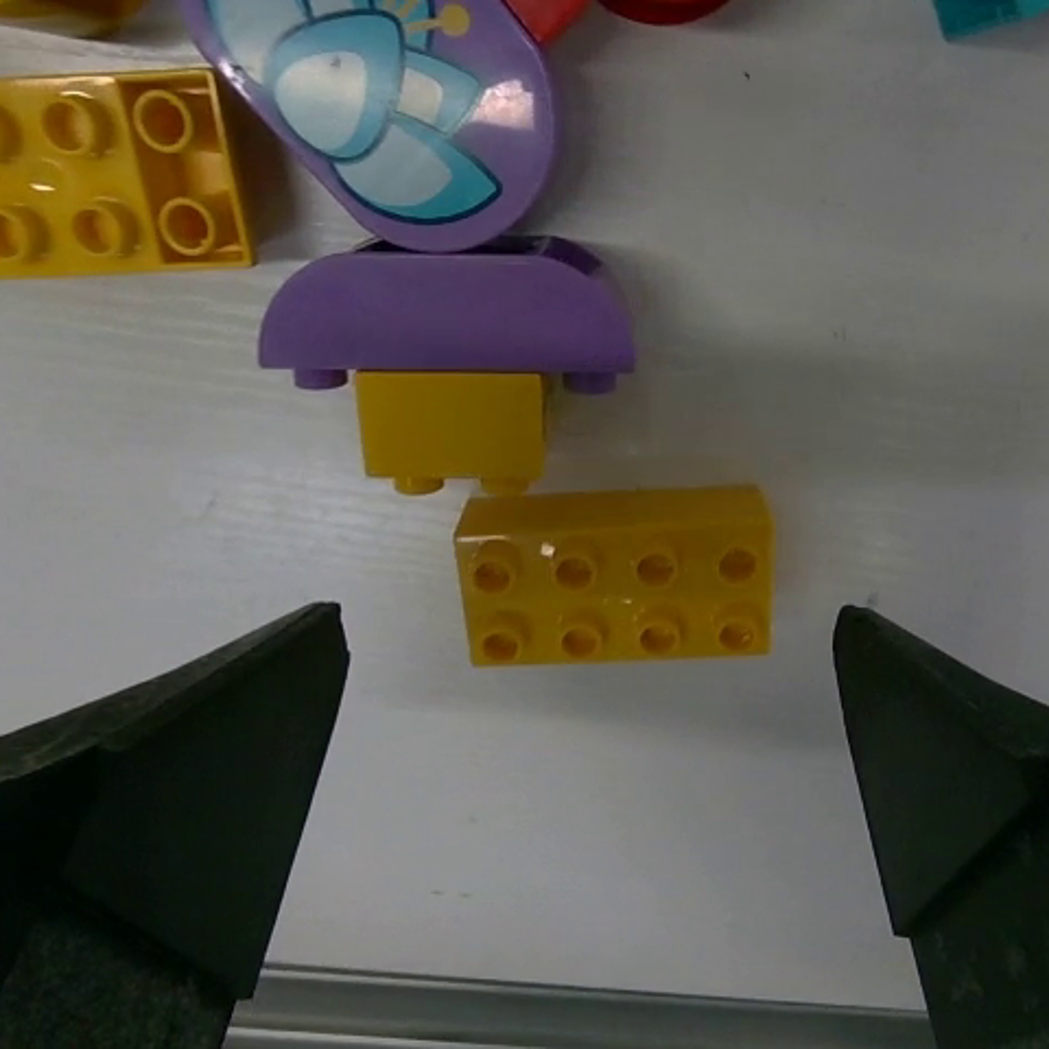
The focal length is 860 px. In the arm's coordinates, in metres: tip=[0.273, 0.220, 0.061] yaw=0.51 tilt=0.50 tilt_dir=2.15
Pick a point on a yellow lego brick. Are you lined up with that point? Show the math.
Yellow lego brick: at (593, 578)
Spot straight below the gripper: (595, 574)
Offset right in the picture ≈ 0.000 m
Offset up in the picture ≈ -0.001 m
Picture right, in the arm's axes = (cos(yaw), sin(yaw)) = (cos(0.51), sin(0.51)) = (0.873, 0.488)
Picture up, in the arm's axes = (-sin(yaw), cos(yaw)) = (-0.488, 0.873)
Move = offset right × picture right + offset up × picture up = 0.000 × (0.873, 0.488) + (-0.001) × (-0.488, 0.873) = (0.000, -0.001) m
Target = tip + move = (0.273, 0.220) + (0.000, -0.001) = (0.273, 0.219) m
Length of the move = √(0.000² + (-0.001)²) = 0.001 m
Lined up (within 0.02 m)? 0.001 < 0.02, so yes
